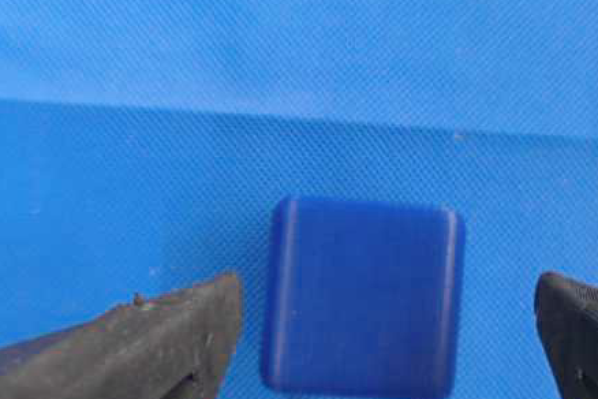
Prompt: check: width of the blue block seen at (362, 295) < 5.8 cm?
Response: yes

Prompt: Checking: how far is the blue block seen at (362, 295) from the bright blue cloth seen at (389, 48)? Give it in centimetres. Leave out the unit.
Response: 7.7

